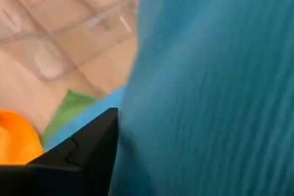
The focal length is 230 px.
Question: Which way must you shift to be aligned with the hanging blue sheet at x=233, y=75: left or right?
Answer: That's right.

